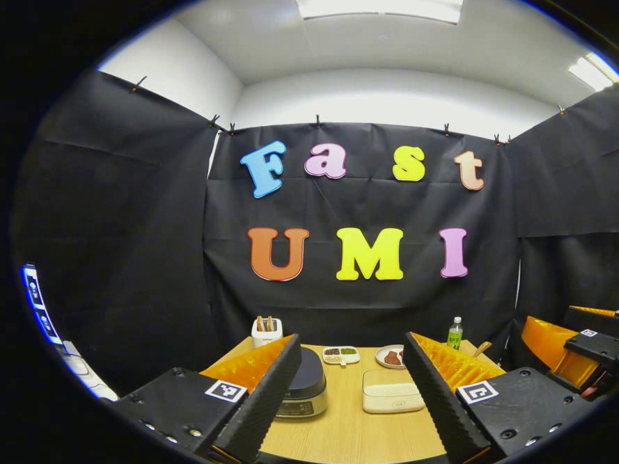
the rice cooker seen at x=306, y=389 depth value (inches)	14.0
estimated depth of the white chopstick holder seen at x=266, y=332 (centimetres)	73.7
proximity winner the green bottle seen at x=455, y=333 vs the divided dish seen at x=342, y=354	green bottle
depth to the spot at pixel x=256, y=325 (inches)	31.5
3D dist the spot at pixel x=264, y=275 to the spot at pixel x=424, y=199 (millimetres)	933
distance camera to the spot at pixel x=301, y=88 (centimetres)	138.0
